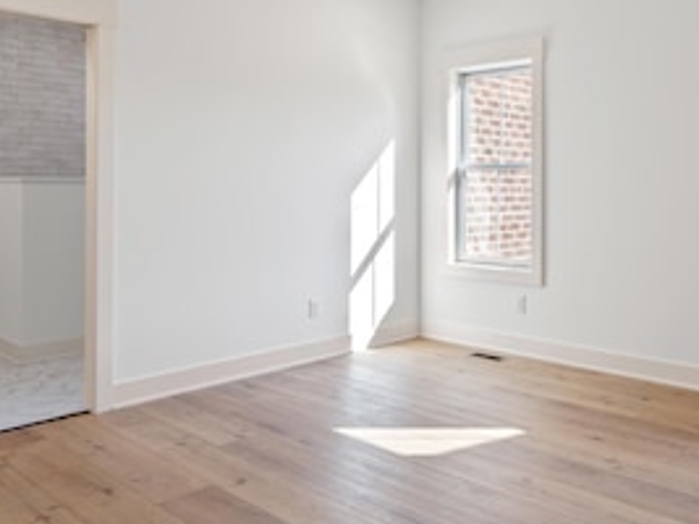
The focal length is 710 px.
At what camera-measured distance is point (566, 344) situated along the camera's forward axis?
15.8ft

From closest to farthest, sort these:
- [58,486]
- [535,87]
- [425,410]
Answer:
[58,486], [425,410], [535,87]

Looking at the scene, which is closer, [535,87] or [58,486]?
[58,486]

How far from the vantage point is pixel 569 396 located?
4.13m

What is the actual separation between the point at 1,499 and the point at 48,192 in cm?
293

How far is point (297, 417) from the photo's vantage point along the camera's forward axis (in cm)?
403

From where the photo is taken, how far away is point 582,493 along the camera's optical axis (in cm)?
287

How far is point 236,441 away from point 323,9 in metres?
2.98

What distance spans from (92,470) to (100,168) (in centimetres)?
160

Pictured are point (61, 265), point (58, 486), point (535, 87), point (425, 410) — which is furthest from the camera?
point (61, 265)

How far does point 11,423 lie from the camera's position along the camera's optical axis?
13.9ft

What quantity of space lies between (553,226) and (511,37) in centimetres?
141

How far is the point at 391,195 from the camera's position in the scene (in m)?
5.59

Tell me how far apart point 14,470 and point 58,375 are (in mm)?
1652

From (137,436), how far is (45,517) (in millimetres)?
868

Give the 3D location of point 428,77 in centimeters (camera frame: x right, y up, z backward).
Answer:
(67, 151, -562)

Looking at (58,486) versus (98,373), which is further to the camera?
(98,373)

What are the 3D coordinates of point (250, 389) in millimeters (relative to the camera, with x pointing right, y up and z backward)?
(-546, -742, -4621)

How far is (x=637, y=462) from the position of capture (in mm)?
3133

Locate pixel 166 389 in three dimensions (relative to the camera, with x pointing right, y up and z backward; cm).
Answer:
(-101, -71, -455)

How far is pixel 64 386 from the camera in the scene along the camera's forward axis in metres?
4.91

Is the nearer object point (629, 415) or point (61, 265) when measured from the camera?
point (629, 415)

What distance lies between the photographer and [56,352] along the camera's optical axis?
5766 millimetres
